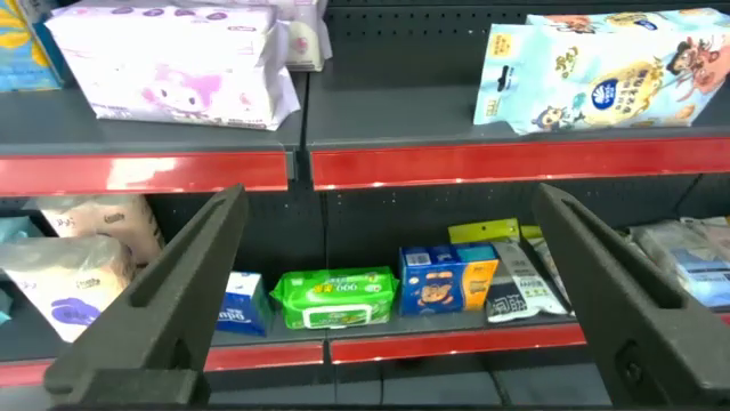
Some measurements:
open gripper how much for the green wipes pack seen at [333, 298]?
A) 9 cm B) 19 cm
A
